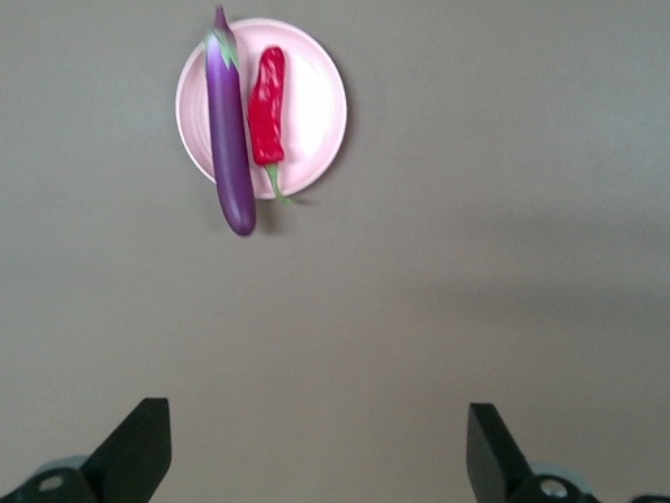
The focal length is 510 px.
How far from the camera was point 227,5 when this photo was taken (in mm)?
584

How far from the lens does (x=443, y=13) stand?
0.558 meters

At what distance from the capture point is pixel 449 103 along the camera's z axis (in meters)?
0.575

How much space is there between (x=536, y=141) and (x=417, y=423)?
37.8 centimetres

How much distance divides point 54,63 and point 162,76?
13.7 cm

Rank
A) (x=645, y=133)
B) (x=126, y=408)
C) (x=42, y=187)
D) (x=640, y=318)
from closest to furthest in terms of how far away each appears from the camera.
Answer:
(x=645, y=133) < (x=640, y=318) < (x=42, y=187) < (x=126, y=408)

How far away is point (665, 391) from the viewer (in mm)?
606

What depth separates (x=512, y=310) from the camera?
61.0 cm

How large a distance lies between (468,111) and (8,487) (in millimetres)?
805

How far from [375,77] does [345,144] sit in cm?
8.4

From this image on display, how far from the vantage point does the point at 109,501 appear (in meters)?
0.118

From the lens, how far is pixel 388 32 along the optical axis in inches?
22.39

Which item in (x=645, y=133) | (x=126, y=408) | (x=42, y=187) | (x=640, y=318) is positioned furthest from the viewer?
(x=126, y=408)

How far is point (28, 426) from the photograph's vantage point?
2.337ft

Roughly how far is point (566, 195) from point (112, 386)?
2.056 feet

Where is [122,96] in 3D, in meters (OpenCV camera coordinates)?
(-0.258, -0.189, 0.616)

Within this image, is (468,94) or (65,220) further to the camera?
(65,220)

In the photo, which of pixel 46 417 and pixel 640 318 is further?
pixel 46 417

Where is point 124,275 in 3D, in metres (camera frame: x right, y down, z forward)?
(-0.269, 0.030, 0.657)

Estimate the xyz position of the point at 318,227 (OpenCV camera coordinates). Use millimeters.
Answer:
(-20, -29, 619)

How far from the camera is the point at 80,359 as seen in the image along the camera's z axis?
68.5cm

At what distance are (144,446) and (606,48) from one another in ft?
1.994

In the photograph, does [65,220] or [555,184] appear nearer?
[555,184]
